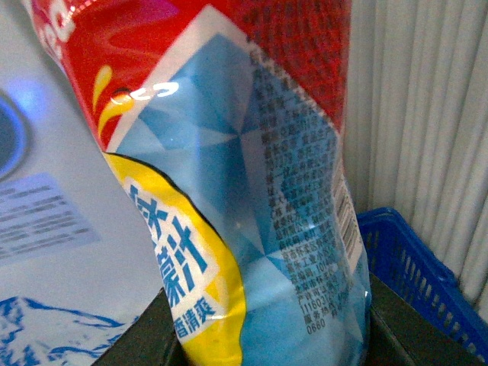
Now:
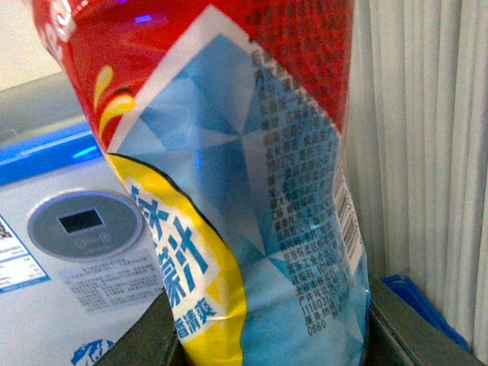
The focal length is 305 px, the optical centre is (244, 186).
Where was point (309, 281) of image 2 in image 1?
moved
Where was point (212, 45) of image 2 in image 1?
moved
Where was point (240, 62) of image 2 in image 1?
moved
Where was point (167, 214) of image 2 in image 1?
moved
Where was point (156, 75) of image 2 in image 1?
moved
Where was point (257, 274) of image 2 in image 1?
moved
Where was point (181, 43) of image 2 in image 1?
moved
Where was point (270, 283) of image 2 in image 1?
moved
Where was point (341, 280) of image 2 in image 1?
on the gripper
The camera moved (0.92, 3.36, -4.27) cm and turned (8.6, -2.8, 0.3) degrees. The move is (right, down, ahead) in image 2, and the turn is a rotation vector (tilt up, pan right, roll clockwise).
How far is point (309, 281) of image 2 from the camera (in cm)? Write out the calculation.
In image 1: it moved, so can't triangulate
Depth by eye ~ 6.2 cm
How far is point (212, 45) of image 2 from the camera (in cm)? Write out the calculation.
In image 1: it moved, so can't triangulate
Depth by eye ~ 5.2 cm
